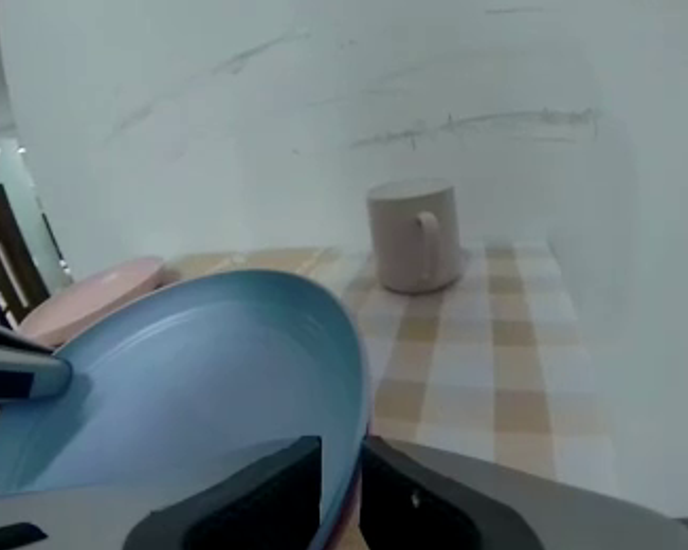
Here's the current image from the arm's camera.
| the surface at [559, 445] depth value | 13.1 cm |
| the surface at [394, 457] distance from lens | 8.7 cm |
| the surface at [428, 138] behind the surface at [475, 400] (depth) | 17.6 cm |
| the surface at [278, 32] distance from viewpoint | 35.1 cm |
| distance camera to the surface at [390, 49] | 31.7 cm |
| measured distance the surface at [428, 138] to the surface at [559, 445] | 32.4 cm |
| the surface at [625, 180] distance to camera | 27.7 cm |
